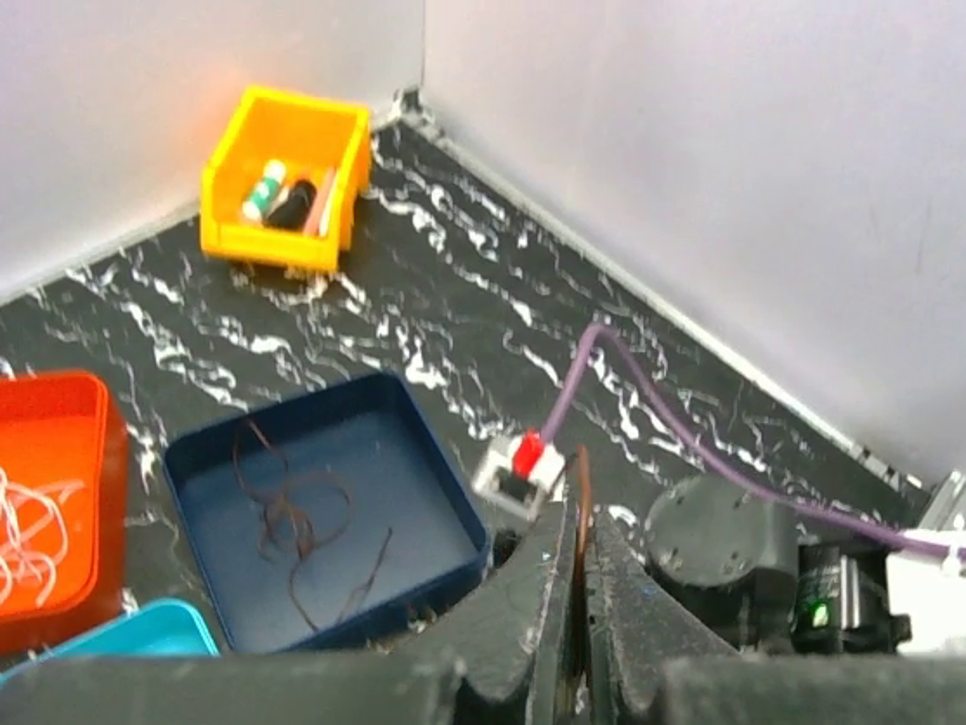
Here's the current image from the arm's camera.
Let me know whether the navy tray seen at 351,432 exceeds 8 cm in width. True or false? true
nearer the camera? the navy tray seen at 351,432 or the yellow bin navy tray
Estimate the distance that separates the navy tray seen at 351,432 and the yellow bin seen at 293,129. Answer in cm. 34.5
